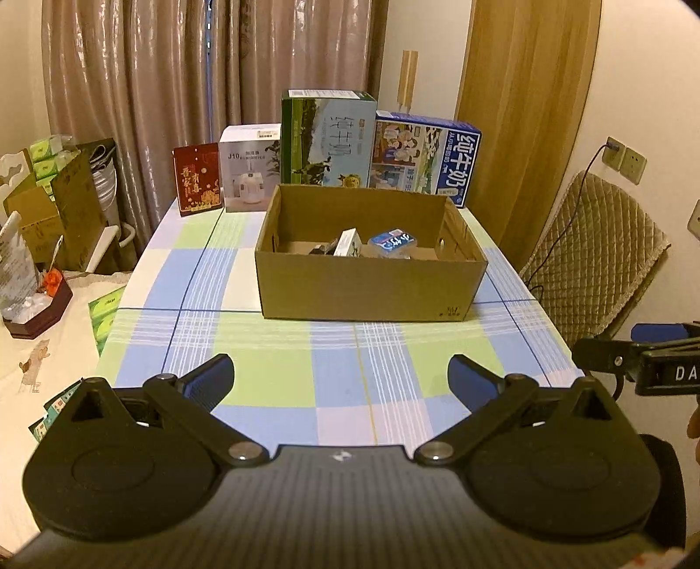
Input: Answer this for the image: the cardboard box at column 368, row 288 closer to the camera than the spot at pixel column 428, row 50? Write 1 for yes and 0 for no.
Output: 1
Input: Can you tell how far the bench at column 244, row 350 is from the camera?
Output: Roughly 44.8 cm.
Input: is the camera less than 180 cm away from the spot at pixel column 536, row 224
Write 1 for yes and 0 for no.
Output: 1
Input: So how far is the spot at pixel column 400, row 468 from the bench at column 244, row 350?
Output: It's about 42.6 cm.
